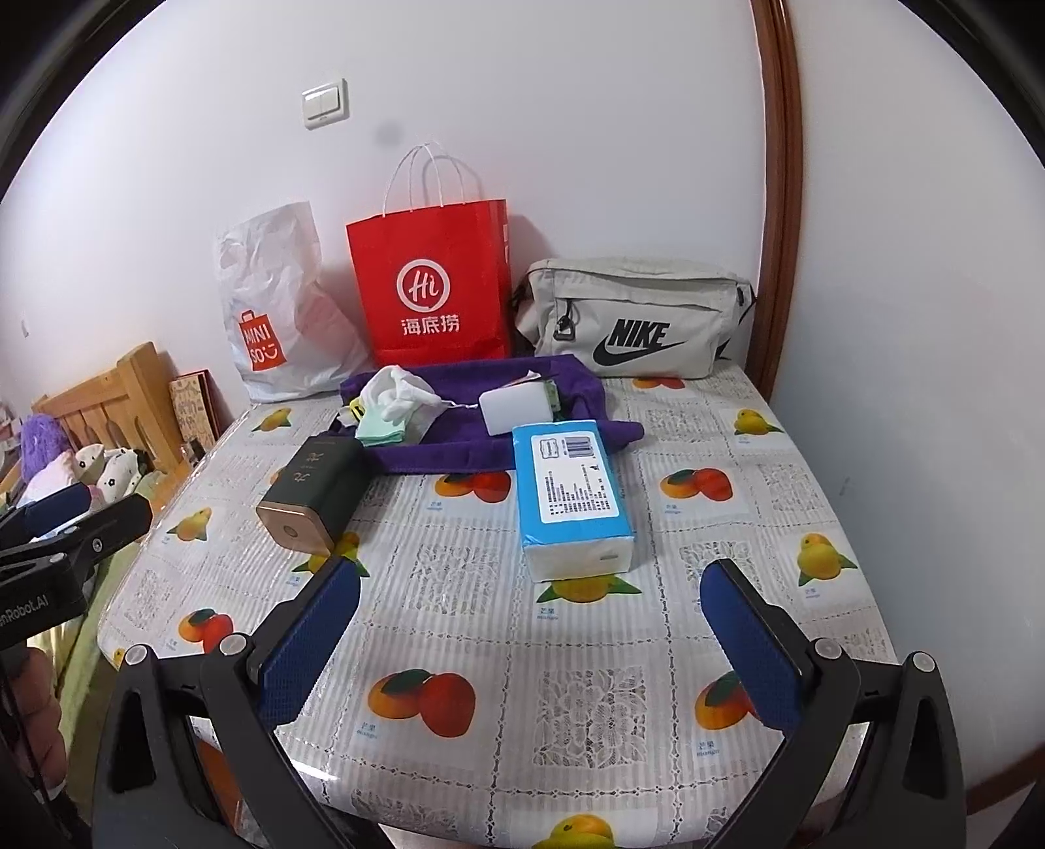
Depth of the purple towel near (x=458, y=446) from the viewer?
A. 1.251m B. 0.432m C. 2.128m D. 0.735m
B
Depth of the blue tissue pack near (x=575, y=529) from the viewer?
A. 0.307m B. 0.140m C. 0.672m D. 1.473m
A
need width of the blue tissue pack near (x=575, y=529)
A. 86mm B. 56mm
A
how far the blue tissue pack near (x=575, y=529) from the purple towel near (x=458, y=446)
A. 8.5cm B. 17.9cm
B
